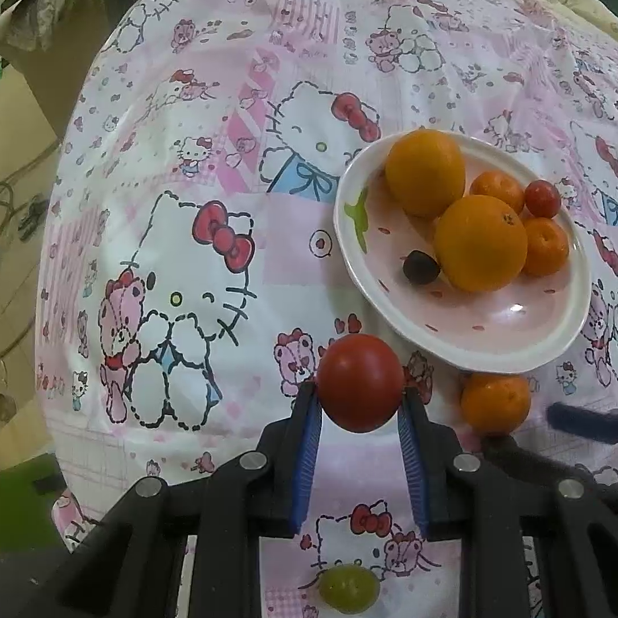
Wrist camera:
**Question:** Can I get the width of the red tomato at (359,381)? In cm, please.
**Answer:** 2.9 cm

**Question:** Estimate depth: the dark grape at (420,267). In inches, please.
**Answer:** 8.5 in

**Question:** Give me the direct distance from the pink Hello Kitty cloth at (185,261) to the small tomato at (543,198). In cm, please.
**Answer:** 24.7 cm

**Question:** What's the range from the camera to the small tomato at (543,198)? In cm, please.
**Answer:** 22.9 cm

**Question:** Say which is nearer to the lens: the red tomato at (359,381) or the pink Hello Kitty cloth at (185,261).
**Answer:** the red tomato

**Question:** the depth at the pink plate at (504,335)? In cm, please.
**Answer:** 22.0 cm

